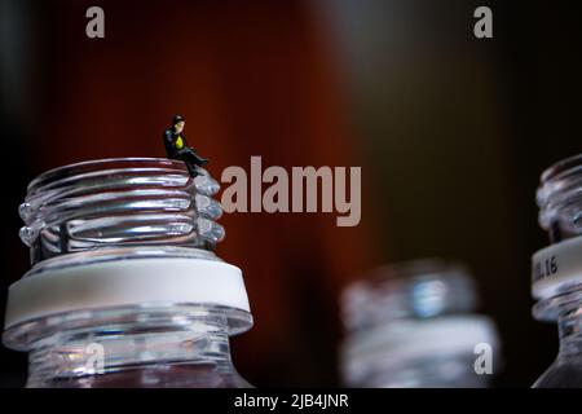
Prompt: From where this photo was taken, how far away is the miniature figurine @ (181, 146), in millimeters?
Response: Around 185 mm.

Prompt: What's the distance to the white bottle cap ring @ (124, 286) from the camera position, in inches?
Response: Somewhere near 7 in.

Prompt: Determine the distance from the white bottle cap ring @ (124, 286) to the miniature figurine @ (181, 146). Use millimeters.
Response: Best guess: 21 mm.

